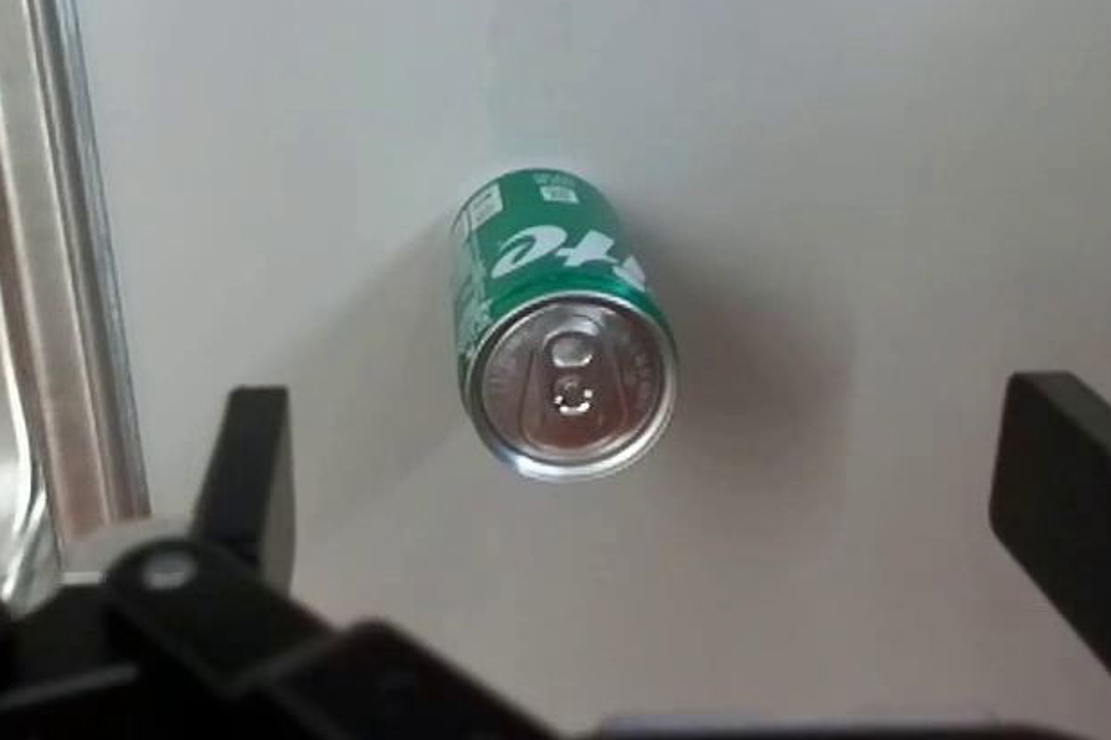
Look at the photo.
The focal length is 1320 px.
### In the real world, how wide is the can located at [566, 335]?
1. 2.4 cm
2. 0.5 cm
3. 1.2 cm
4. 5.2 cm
4

